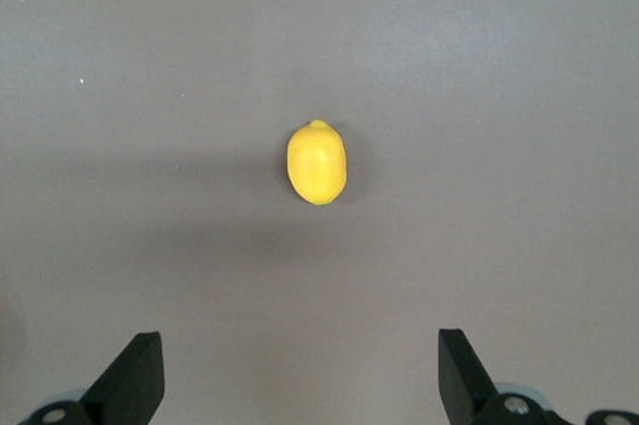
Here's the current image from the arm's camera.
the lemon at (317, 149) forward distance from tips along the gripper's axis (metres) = 0.319
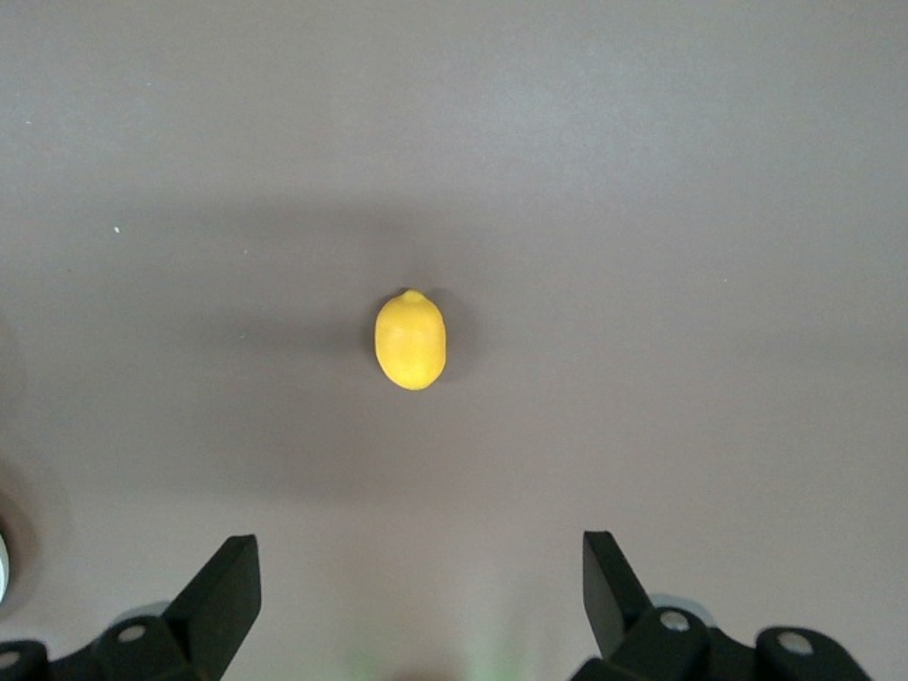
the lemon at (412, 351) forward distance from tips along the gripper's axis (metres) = 0.310
